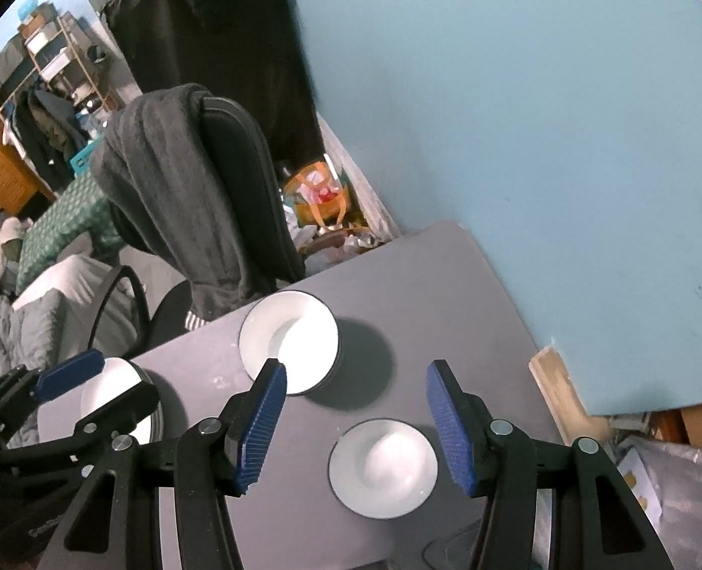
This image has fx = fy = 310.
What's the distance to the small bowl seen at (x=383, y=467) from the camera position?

29.7 cm

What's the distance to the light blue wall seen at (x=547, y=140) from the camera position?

19.2 cm

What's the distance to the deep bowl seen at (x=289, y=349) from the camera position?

34.7 cm

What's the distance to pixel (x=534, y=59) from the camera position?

15.4 cm

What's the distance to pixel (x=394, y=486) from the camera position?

28.5 cm

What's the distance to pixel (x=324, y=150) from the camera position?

104.1 cm

